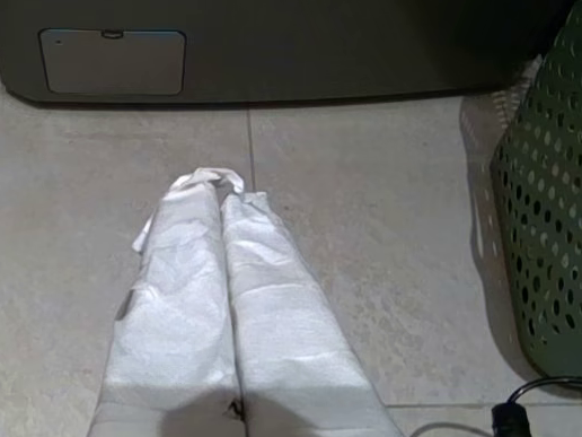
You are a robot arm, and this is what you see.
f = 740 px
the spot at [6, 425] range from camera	70.9 cm
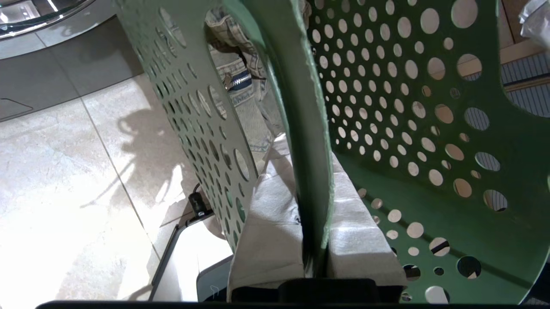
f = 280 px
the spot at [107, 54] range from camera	53.8 cm
